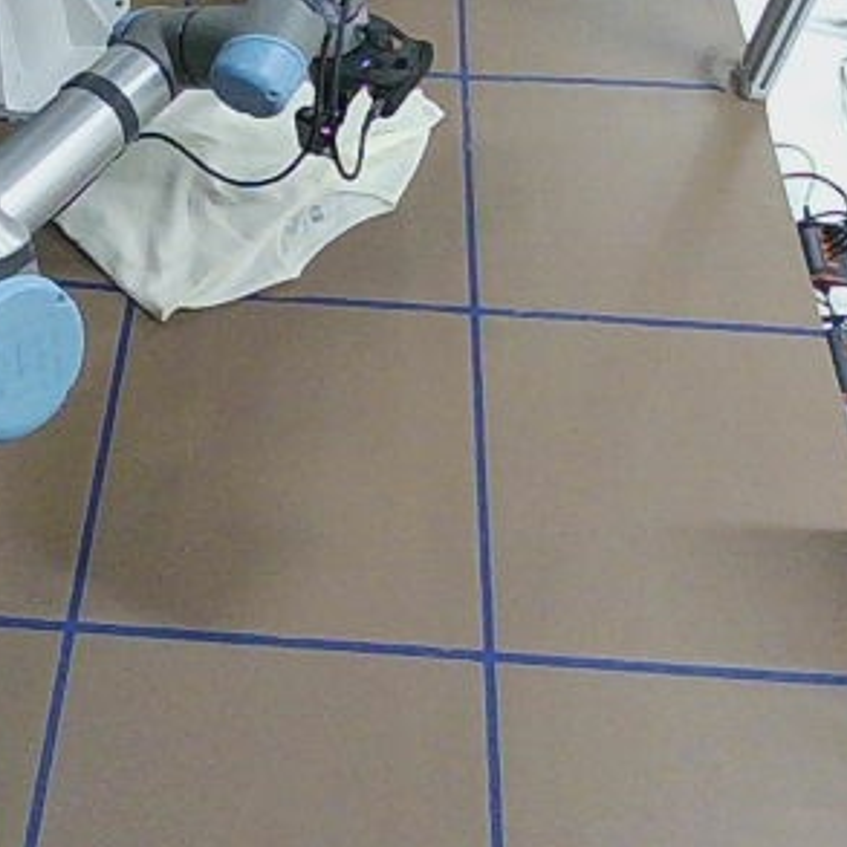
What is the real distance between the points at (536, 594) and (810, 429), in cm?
37.0
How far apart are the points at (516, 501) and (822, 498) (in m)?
0.31
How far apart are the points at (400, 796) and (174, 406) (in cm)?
45.1
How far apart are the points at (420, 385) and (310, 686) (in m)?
0.35
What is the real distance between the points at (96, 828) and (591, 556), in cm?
52.9
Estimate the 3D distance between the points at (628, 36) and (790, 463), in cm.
68.0
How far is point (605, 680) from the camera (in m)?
0.99
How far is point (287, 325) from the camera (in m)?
1.23
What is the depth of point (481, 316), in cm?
123.2
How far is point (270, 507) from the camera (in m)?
1.09
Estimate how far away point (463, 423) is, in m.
1.15
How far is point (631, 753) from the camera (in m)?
0.95
